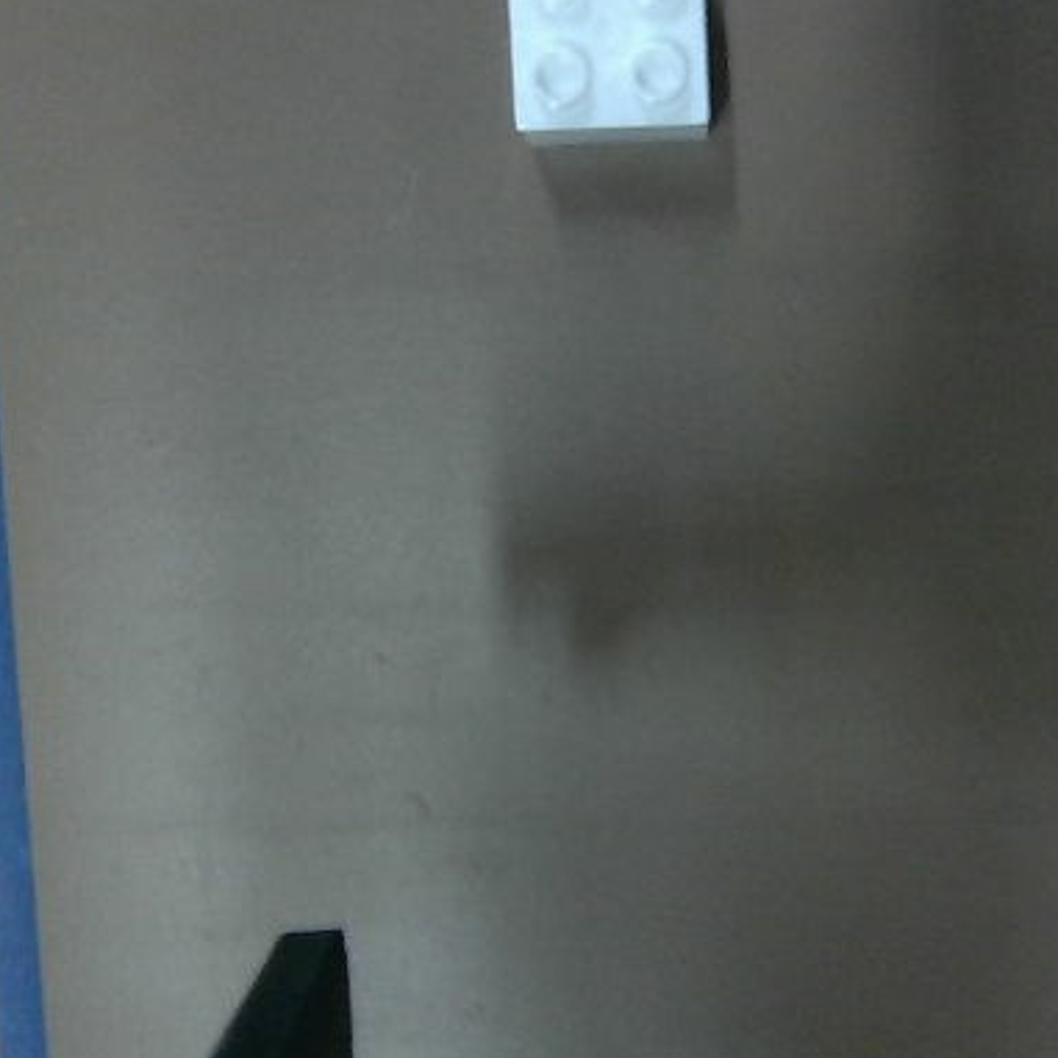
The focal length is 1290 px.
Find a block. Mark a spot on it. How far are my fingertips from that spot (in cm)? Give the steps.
Where the fingertips would meet: at (748, 941), depth ≈ 16.0 cm
Block: at (606, 15), depth ≈ 20.9 cm
Ahead = object depth - fingertip depth = 20.9 - 16.0 = 4.9 cm
Right of the fingertips ≈ -1.9 cm
Down from the fingertips ≈ -13.3 cm
Straight-line distance = √(ahead² + right² + down²) = √(4.9² + (-1.9)² + (-13.3)²) = 14.3 cm
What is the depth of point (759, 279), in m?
0.228
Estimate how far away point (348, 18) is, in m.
0.227
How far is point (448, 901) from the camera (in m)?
0.242
